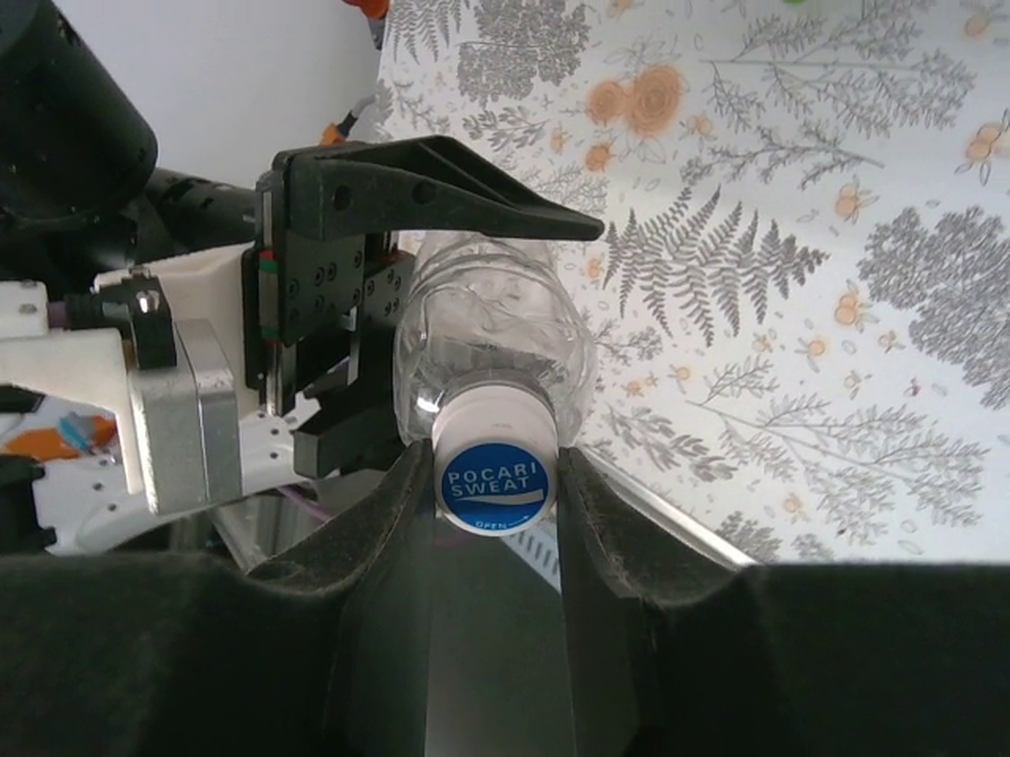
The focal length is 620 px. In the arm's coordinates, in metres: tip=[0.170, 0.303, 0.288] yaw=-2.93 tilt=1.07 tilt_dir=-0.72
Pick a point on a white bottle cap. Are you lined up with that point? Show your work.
White bottle cap: at (496, 429)
Going straight down, the gripper lands at: (500, 455)
Gap right in the picture ≈ 0.007 m
Gap up in the picture ≈ 0.008 m
Picture right, in the arm's axes = (cos(yaw), sin(yaw)) = (cos(-2.93), sin(-2.93)) = (-0.978, -0.210)
Picture up, in the arm's axes = (-sin(yaw), cos(yaw)) = (0.210, -0.978)
Move = gap right · picture right + gap up · picture up = 0.007 · (-0.978, -0.210) + 0.008 · (0.210, -0.978) = (-0.005, -0.009) m
New position = tip + move = (0.170, 0.303) + (-0.005, -0.009) = (0.165, 0.294) m
Distance to move = √((-0.005)² + (-0.009)²) = 0.010 m
Lined up (within 0.02 m)? 0.010 < 0.02, so yes
